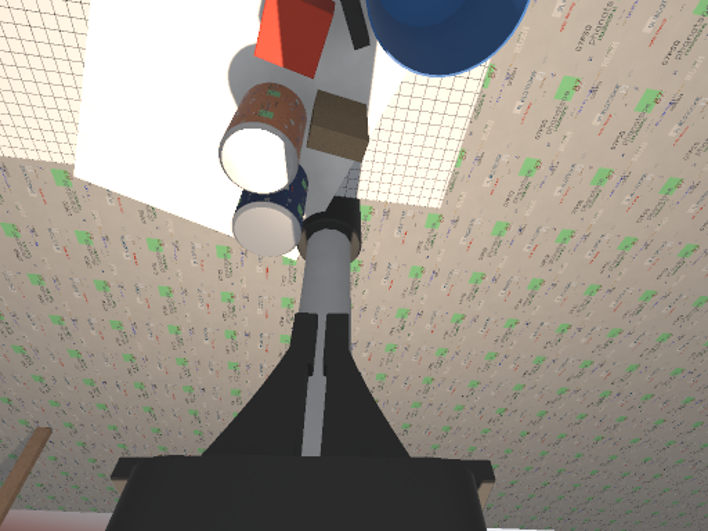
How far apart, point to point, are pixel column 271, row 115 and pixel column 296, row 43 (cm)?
6.5cm
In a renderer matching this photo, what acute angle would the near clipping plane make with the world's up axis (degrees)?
48°
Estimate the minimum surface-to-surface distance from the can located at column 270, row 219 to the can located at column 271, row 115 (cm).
0.9cm
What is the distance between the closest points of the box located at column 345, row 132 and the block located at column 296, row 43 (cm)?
2.8cm
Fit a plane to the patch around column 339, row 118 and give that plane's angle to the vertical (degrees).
0°
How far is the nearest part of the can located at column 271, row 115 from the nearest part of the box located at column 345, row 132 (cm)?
0.7cm
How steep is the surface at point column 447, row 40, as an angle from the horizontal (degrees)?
86°
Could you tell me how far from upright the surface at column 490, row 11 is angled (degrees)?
3°
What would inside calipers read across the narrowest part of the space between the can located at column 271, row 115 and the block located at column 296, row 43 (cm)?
3.4cm
